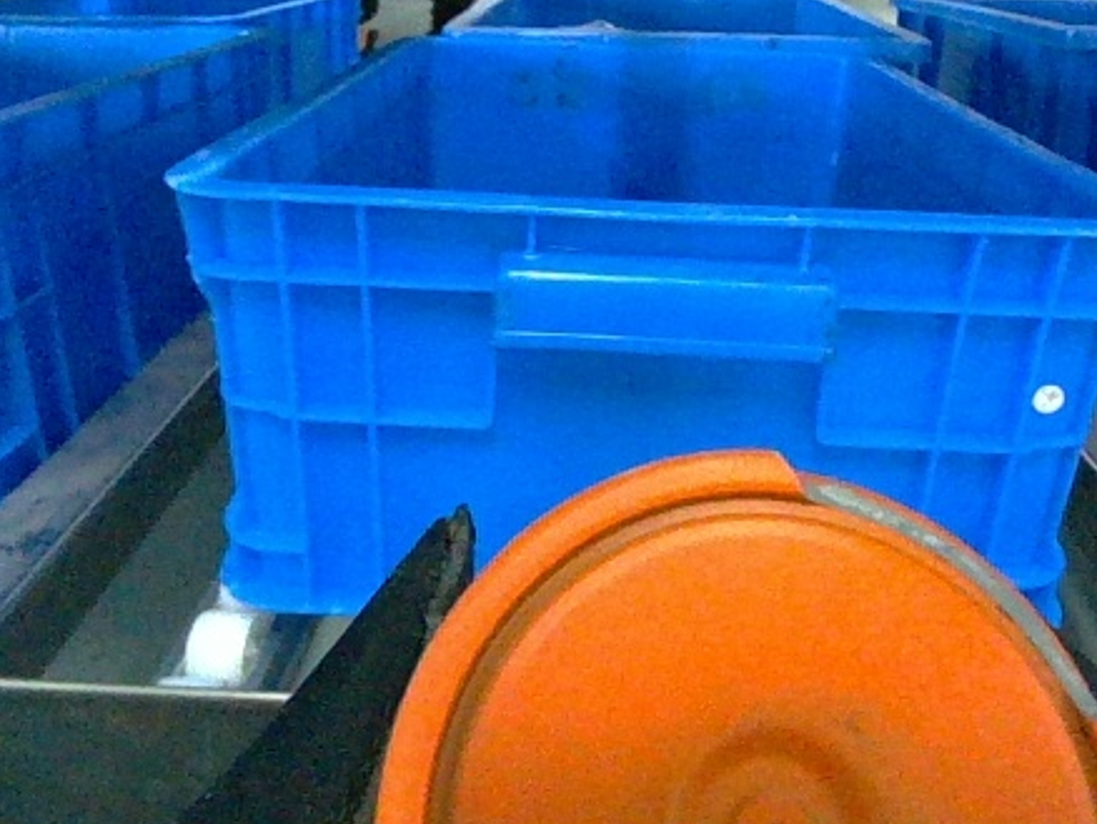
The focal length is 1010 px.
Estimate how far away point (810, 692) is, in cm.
6.3
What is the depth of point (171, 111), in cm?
57.4
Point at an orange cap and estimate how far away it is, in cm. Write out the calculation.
Position in the image: (760, 697)
Edges: (414, 673), (1078, 673)
Size in the image = 1078 - 414 = 664 px
Actual size: about 4.3 cm
Depth = focal length * actual size / size in the image = 1010 * 4.3 / 664 = 6.5 cm
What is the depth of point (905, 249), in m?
0.31
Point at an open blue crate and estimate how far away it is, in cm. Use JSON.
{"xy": [669, 296], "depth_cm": 30.4}
